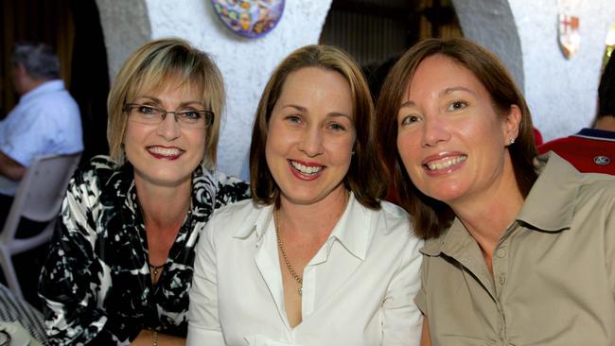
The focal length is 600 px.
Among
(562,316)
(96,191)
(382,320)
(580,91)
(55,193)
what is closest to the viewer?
(562,316)

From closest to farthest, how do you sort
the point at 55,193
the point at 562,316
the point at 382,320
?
the point at 562,316
the point at 382,320
the point at 55,193

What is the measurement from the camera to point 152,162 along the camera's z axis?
2012 mm

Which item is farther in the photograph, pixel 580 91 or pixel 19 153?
pixel 580 91

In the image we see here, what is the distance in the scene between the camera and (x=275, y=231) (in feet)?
6.09

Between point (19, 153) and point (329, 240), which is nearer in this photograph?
point (329, 240)

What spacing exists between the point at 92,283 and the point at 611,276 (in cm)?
159

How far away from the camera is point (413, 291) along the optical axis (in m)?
1.71

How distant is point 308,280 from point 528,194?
2.10 feet

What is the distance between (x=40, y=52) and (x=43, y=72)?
23 centimetres

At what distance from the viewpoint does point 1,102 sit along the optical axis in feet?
25.7

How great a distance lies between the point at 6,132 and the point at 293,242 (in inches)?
126

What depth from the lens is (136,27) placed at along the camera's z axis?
9.05 ft

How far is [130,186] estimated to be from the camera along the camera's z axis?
7.00 feet

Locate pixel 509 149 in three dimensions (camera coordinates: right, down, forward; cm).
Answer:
(56, -6, 165)

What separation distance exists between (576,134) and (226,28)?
1645 mm

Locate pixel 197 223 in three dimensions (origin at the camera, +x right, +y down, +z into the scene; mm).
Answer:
(-383, 176, 2086)

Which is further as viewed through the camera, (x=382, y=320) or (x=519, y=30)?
(x=519, y=30)

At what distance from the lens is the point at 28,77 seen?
438 cm

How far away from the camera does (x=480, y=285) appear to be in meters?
1.54

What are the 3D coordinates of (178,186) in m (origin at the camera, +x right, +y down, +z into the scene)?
(-0.47, 0.05, 2.17)

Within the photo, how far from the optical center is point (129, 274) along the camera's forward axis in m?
2.04

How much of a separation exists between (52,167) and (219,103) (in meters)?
1.88
